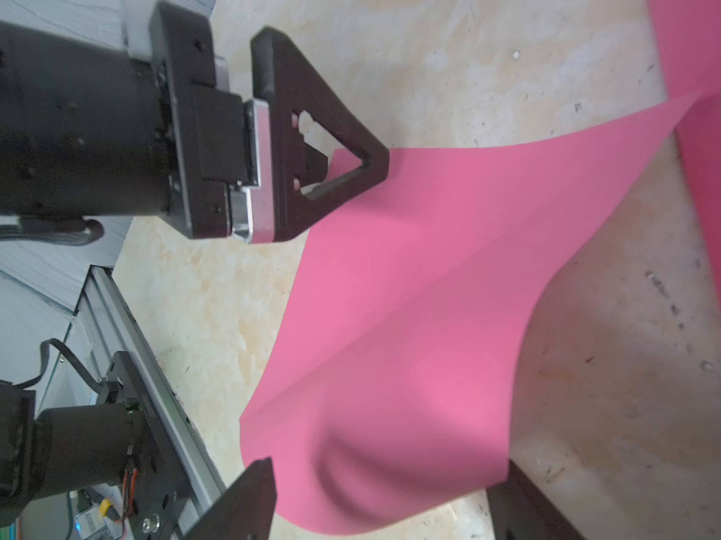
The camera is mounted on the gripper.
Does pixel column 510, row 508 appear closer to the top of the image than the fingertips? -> No.
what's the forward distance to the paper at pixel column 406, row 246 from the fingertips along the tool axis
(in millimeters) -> 97 millimeters.
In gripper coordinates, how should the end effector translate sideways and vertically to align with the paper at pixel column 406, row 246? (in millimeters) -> 11 millimeters right, then 32 millimeters up.
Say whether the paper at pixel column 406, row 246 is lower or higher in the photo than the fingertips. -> Higher.
